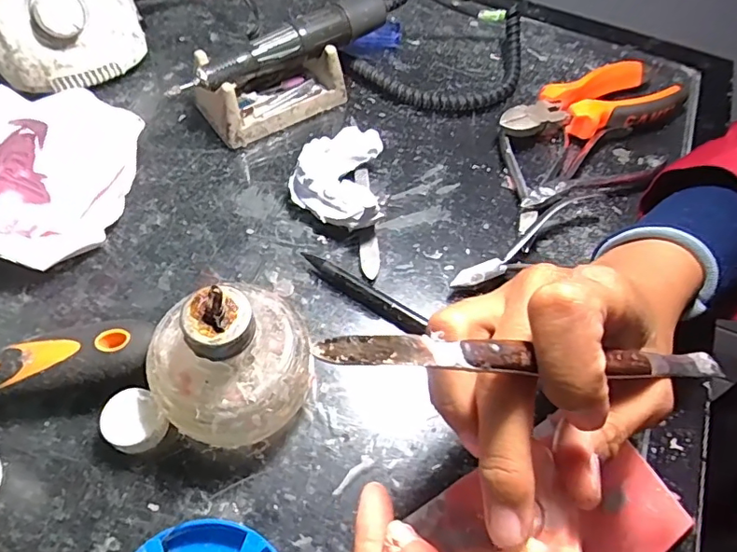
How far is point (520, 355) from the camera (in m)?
0.16
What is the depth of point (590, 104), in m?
0.38
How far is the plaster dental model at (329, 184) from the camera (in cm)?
34.0
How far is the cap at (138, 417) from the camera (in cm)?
25.6
